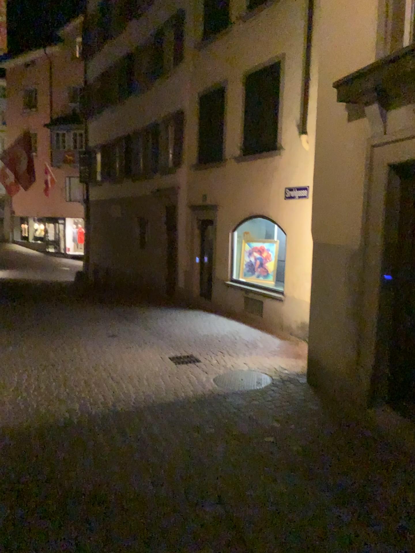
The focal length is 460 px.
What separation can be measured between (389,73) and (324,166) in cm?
126

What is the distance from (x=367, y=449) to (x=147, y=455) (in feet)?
5.78

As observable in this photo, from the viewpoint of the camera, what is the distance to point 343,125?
15.4 ft

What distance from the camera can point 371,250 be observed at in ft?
14.5

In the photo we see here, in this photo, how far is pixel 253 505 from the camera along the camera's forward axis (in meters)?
2.89

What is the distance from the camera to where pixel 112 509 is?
284 cm

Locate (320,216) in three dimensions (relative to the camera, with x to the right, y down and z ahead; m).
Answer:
(1.20, -0.58, 4.91)

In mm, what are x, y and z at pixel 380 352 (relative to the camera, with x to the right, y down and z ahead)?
(1681, 791, 4473)

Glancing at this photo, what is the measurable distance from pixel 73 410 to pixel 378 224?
11.1 ft

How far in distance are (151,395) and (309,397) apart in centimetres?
168

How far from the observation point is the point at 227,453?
362 centimetres

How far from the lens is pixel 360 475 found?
3.30 m

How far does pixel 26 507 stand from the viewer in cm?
285

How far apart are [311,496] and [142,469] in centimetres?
121

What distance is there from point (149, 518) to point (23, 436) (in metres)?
1.64

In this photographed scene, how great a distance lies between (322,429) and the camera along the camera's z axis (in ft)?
13.4

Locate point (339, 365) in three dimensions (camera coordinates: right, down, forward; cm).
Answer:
(138, 99, 482)

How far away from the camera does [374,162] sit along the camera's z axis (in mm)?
4305
